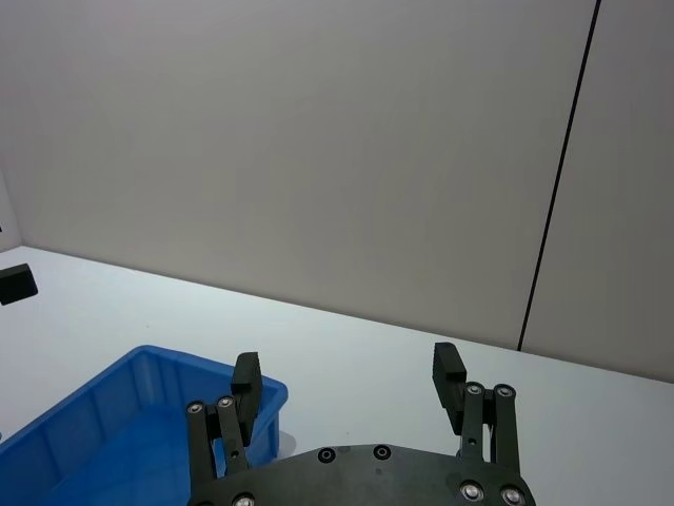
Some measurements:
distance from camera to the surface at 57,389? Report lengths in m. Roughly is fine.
around 0.48m
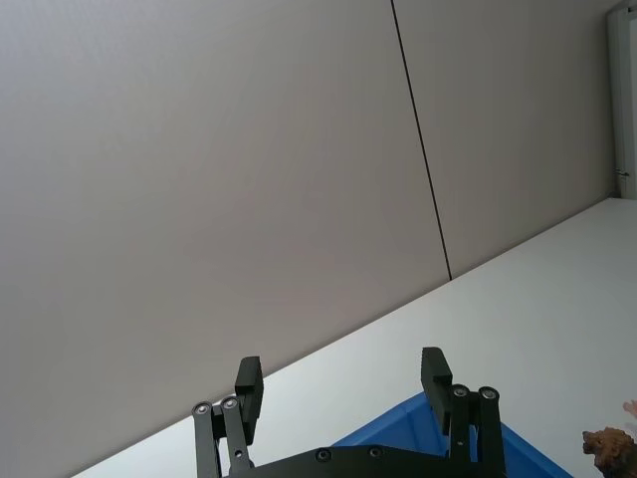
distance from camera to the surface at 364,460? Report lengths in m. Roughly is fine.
around 0.12m
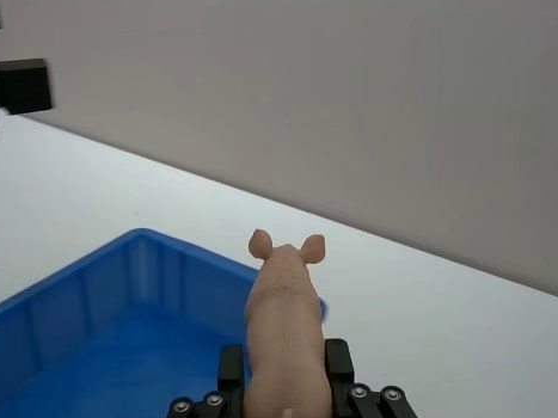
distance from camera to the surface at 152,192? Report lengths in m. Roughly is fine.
around 0.61m
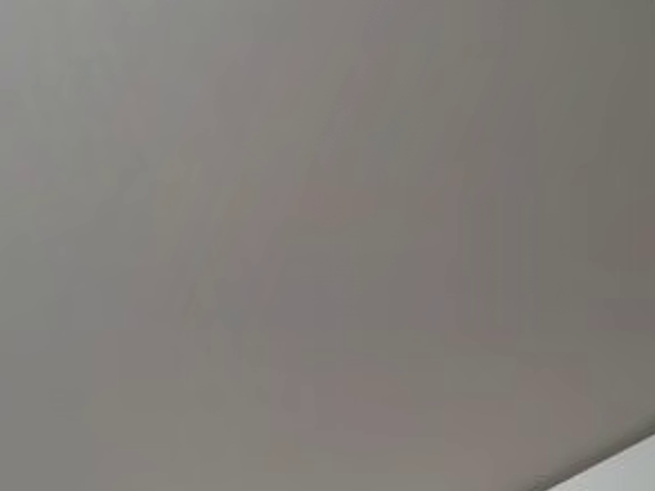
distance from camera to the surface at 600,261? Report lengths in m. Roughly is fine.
around 0.60m
